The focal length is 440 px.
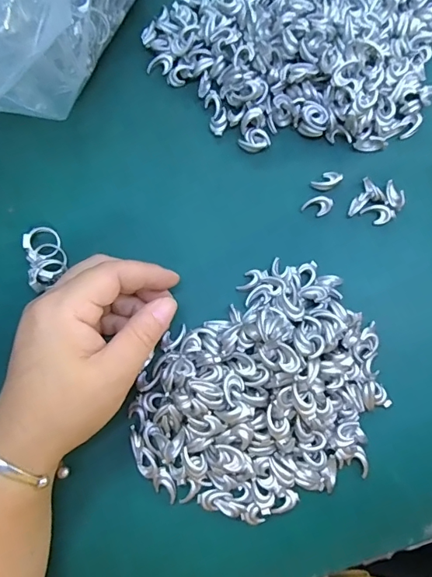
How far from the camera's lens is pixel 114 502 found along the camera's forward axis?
262 millimetres

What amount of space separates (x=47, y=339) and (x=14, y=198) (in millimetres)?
137

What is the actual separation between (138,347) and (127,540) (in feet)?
0.393

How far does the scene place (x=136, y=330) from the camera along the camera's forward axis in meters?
0.238

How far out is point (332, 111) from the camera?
0.294 metres

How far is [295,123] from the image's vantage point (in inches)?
11.79

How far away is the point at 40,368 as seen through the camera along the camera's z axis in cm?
21.2

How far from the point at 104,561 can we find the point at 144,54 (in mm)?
333

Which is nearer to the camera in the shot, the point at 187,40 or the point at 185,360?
the point at 185,360

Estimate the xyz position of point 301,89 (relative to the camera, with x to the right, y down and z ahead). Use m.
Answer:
(0.057, -0.132, 0.293)

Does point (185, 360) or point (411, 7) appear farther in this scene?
point (411, 7)

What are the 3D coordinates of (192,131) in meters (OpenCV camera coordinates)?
(-0.017, -0.110, 0.308)

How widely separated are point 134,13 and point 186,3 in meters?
0.039

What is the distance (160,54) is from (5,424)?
0.849ft

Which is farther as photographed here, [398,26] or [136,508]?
[398,26]

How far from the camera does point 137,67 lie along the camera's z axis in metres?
0.315

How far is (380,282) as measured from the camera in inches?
11.14

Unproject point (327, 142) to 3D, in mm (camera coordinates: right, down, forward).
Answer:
(76, -99, 301)

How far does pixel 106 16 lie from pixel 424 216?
0.244m

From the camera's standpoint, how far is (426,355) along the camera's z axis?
0.893ft

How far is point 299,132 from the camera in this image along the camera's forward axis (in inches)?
11.89
